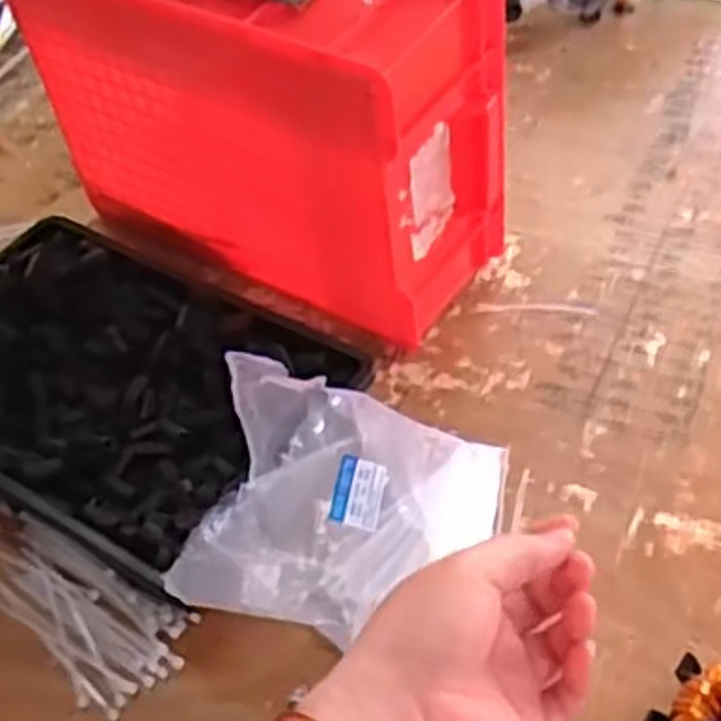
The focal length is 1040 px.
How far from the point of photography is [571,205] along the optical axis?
1009 mm

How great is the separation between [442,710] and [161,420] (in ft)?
1.724

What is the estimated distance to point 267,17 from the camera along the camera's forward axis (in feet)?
2.425

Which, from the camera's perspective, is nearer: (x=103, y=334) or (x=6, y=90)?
(x=103, y=334)

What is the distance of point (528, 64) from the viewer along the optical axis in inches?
46.00

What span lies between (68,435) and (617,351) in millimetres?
457

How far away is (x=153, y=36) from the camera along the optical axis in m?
0.773

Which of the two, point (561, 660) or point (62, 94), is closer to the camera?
point (561, 660)

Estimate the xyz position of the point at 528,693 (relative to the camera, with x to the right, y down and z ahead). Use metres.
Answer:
(0.066, 0.131, 0.410)

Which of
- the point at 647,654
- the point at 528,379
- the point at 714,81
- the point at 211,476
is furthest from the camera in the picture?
the point at 714,81

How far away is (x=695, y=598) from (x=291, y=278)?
421 millimetres

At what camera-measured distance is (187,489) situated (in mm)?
770

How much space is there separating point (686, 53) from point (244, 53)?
65.1cm

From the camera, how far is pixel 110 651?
0.731 metres

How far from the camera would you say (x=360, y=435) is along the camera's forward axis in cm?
77.4

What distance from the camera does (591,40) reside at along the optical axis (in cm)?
121.1

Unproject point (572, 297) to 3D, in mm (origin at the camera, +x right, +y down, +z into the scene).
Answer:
(189, -56, 931)

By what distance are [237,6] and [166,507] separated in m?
0.366

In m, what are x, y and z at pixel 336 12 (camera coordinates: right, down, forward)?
(-0.017, -0.247, 0.740)

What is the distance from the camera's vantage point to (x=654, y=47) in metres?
1.186

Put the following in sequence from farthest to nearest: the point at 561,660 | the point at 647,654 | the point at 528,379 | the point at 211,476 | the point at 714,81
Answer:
the point at 714,81 > the point at 528,379 > the point at 211,476 > the point at 647,654 > the point at 561,660

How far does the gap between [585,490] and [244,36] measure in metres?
0.413

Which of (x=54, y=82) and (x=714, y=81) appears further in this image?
(x=714, y=81)
